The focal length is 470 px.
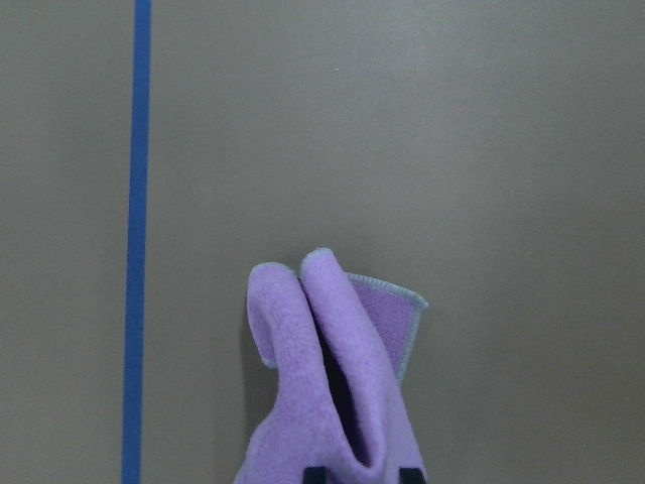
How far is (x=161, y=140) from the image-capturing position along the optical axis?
271mm

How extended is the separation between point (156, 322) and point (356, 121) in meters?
0.16

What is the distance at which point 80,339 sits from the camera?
253 millimetres

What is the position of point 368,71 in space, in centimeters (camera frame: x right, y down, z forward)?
(2.7, -10.2, 28.0)

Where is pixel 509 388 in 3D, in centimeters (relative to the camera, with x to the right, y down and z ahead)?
(10.1, 8.1, 25.4)

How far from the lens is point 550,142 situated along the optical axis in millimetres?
275

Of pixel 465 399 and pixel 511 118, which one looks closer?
pixel 465 399

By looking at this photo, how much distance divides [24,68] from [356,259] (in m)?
0.23

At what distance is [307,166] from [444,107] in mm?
89

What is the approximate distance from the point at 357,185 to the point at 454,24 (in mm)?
118

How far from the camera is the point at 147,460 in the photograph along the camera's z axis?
24.5cm

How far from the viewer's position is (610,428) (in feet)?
0.82

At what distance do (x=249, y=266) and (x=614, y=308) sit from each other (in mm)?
206

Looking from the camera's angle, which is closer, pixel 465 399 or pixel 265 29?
pixel 465 399

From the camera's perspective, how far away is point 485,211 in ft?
0.88

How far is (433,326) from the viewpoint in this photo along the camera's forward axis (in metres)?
0.26

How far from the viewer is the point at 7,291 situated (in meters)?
0.26

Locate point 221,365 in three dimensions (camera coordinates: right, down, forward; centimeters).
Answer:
(-5.6, 6.8, 25.3)

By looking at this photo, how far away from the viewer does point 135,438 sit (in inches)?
9.70

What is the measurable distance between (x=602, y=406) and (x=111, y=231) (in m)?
0.29
